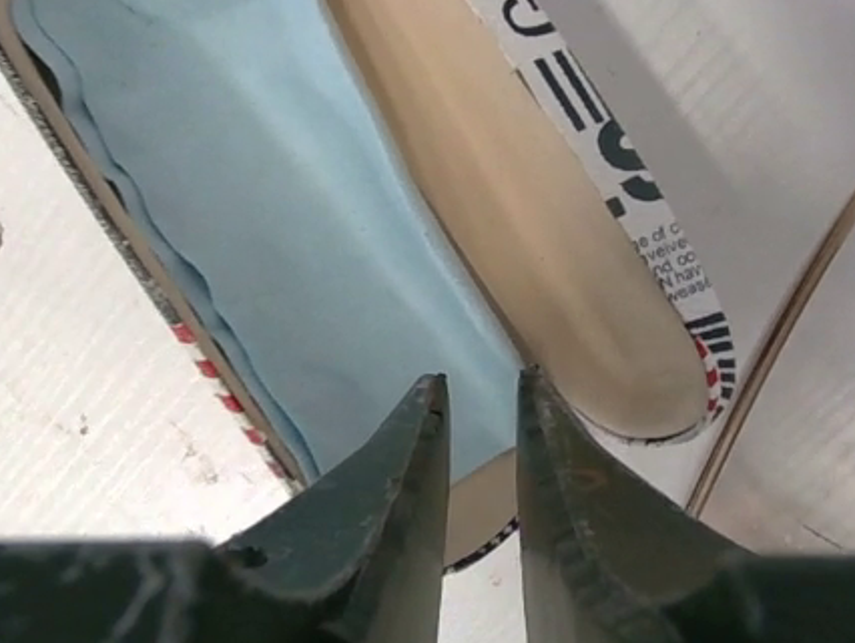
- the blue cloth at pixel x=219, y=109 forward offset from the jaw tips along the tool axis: 6.4 centimeters
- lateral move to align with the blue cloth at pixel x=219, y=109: 5.5 centimeters left
